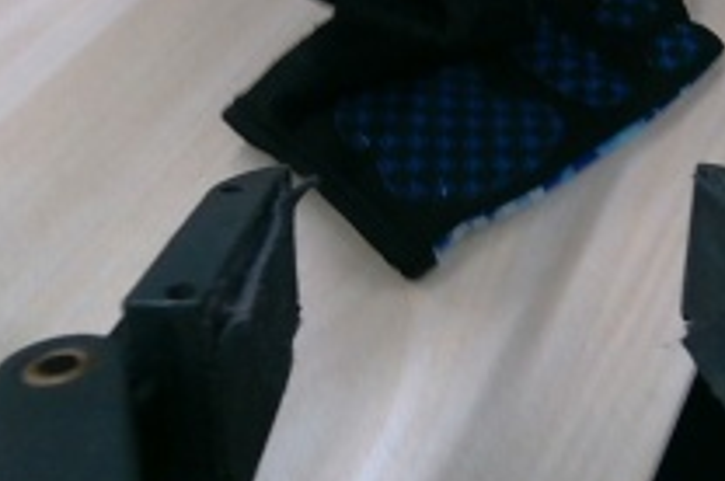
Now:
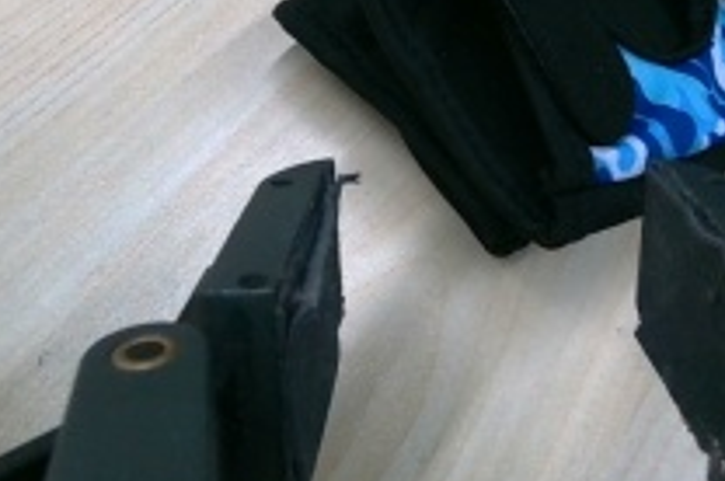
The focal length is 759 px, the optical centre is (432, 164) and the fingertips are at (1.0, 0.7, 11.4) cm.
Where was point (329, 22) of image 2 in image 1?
[262, 119]
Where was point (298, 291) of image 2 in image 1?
[228, 302]
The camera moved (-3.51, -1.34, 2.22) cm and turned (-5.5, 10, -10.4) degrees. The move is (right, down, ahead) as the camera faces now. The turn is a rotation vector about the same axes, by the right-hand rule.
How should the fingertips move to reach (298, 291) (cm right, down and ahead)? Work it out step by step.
Same point in image 1: (228, 302)
Lens distortion: small
Without the rotation = (228, 302) rotated by (5.5, -10, 10.4) degrees = (64, 181)
Disparity in x = 64 - 298 = -234 px
Pixels from centre = 64 - 432 = -368 px
Depth = (focal length * move right - pixels from centre * move ahead) / disparity = (759 * (-3.51) - (-368) * 2.22) / (-234) = (-2664.09 - (-816.96)) / (-234) = -1847.13 / (-234) = 7.9 cm
Right of the camera = (x - centre x) * depth / focal length = (298 - 432) * 7.9 / 759 = -1.4 cm
Down from the camera = (y - centre y) * depth / focal length = (291 - 164) * 7.9 / 759 = 1.3 cm
From the fingertips = (right, down, depth) - fingertips = (-1.4, 1.3, 7.9) - (1.0, 0.7, 11.4) = (-2.4, 0.6, -3.5) cm
Between the fingers? maybe
